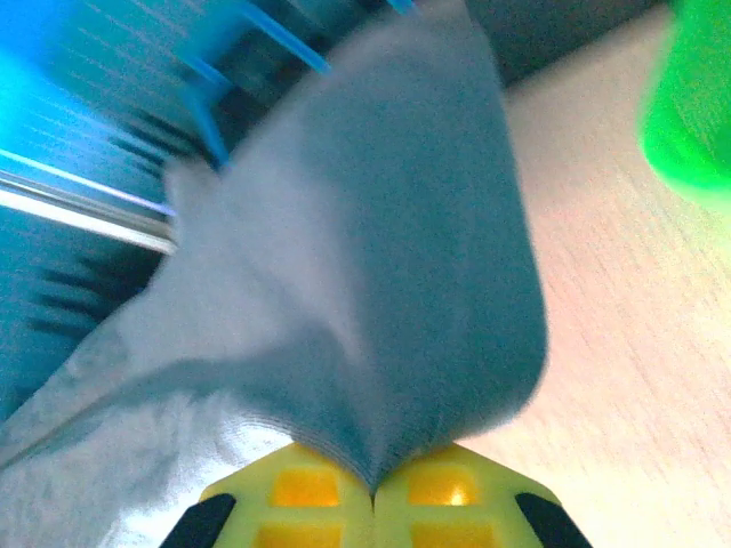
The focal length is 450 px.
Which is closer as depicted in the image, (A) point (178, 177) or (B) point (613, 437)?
(B) point (613, 437)

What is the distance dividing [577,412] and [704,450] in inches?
3.62

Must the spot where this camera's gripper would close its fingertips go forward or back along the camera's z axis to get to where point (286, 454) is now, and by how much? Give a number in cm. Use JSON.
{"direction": "back", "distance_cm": 1.8}

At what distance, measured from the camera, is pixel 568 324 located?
41.8 centimetres

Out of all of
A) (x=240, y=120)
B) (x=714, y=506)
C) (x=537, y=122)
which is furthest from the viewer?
(x=240, y=120)

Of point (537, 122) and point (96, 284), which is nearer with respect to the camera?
point (537, 122)

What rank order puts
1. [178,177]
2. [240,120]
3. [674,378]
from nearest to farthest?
1. [674,378]
2. [240,120]
3. [178,177]

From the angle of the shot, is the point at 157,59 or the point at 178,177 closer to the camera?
the point at 157,59

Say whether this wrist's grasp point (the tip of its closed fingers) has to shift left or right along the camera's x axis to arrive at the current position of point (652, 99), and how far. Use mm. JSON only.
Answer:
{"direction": "right", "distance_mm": 205}

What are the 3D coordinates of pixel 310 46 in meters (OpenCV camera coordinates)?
(-0.061, -0.250, 0.477)

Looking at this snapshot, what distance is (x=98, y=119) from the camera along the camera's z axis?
1.940ft

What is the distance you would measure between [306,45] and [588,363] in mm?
426

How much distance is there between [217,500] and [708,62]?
424mm

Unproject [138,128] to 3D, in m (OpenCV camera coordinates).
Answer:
(-0.313, -0.206, 0.608)

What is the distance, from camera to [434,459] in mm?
73

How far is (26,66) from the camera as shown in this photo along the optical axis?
0.509m

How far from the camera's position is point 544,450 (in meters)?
0.405

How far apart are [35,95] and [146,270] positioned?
388mm

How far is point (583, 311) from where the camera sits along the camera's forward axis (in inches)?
16.21

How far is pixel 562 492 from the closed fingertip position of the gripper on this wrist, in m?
0.370

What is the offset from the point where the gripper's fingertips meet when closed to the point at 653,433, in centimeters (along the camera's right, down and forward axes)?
(22.6, 8.8, 25.7)

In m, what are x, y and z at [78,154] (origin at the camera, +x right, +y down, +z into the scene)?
(-0.435, -0.187, 0.666)

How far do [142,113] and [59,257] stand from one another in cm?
35.7

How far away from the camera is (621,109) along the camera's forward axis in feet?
1.417

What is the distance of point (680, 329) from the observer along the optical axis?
35.5 cm

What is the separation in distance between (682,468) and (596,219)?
0.220 meters

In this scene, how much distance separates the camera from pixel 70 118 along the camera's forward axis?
589mm
